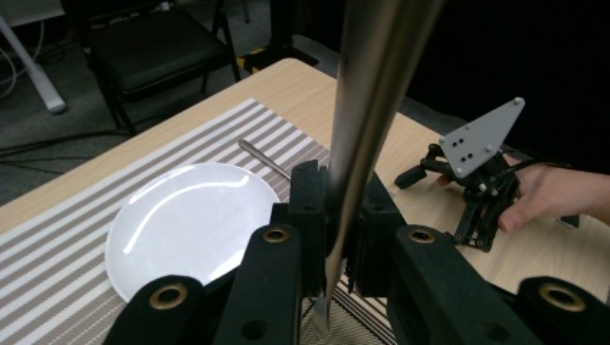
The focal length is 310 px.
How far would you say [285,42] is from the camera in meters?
1.603

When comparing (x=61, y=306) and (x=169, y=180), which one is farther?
(x=169, y=180)

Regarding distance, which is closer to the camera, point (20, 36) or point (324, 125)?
point (324, 125)

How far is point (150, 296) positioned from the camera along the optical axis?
56 millimetres

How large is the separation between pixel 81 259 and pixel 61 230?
5.4 cm

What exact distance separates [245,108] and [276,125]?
0.069m

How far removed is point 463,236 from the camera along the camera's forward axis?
12.83 inches

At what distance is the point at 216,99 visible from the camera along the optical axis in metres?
0.539

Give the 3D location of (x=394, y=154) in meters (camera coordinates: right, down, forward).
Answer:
(0.134, -0.027, 0.467)

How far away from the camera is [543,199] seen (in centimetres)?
31.0

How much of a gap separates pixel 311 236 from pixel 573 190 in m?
0.348

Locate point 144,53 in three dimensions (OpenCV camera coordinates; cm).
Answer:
(-51.8, -38.4, 100.0)

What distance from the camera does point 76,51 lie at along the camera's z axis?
178.2cm

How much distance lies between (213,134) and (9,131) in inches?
56.77

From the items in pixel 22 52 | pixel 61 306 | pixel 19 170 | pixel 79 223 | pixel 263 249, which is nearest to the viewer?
pixel 263 249

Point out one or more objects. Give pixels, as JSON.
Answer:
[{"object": "long silver utensil", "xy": [367, 92]}]

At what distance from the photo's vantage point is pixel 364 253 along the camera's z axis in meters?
0.081

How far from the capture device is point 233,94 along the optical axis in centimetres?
55.0
